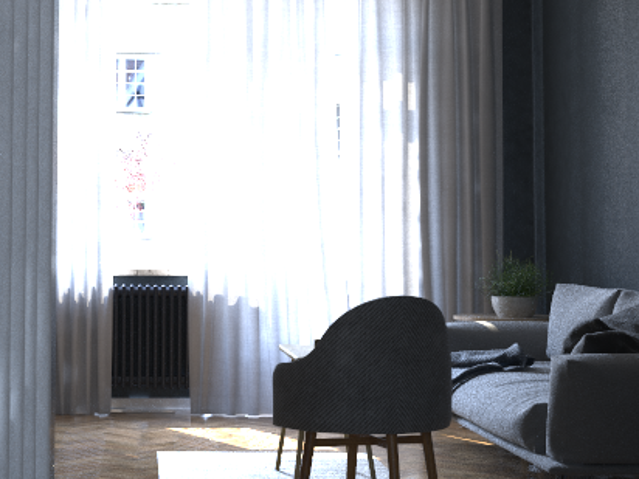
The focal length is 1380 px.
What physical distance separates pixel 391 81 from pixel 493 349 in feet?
6.22

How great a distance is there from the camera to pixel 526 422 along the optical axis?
5.19 m

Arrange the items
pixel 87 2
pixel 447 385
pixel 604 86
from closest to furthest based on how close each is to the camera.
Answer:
1. pixel 447 385
2. pixel 604 86
3. pixel 87 2

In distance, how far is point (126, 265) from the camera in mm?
8060

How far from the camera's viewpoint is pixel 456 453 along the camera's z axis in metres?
6.68

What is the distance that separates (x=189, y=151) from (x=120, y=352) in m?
1.26

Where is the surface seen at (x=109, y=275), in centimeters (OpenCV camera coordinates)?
(-121, 21, 790)

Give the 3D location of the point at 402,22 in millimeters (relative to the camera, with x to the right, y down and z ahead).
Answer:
(484, -1276, 8128)

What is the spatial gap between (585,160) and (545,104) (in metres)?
0.80

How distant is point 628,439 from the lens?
490 centimetres

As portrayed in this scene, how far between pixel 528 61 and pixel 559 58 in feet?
1.67

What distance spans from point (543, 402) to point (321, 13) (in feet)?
11.5

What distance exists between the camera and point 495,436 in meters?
5.65

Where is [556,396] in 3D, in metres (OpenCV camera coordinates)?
(0.81, 0.54, 4.95)

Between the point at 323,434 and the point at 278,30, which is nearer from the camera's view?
the point at 323,434

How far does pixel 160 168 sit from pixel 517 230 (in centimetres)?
216

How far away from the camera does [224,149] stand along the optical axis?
798 cm

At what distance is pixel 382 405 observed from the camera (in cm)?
460

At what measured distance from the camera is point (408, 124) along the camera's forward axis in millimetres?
8081

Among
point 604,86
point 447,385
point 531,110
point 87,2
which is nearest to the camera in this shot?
point 447,385

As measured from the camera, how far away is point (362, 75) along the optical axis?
8049 mm

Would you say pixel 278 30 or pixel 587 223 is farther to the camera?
pixel 278 30
